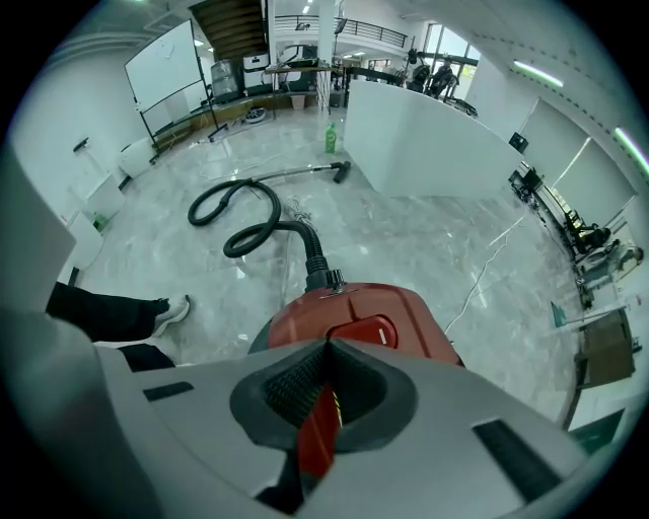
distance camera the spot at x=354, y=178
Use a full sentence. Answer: Seen from the camera, the spot at x=354, y=178 lies at a depth of 36.9 inches.
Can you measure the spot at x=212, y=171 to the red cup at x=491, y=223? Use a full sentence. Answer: I can't find the red cup in this picture.
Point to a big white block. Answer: x=427, y=141
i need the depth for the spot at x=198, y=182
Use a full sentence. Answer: In camera coordinates, the spot at x=198, y=182 has a depth of 36.1 inches.
